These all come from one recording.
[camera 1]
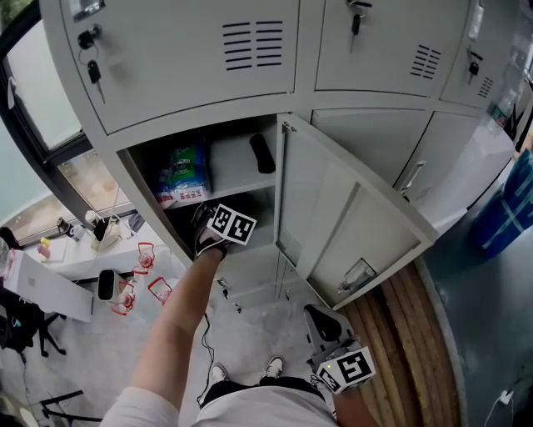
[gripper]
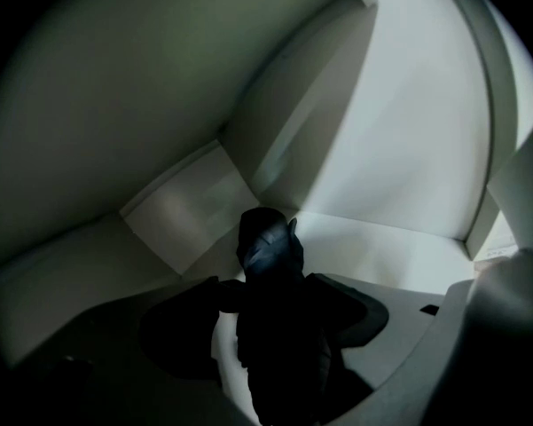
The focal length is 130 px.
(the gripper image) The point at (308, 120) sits 11.5 centimeters from the camera.
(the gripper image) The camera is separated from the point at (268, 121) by 15.2 centimeters.
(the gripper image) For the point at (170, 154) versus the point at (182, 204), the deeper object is the point at (182, 204).
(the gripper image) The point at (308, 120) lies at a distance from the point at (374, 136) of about 6.5 centimeters.
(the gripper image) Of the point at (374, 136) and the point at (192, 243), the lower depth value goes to the point at (374, 136).
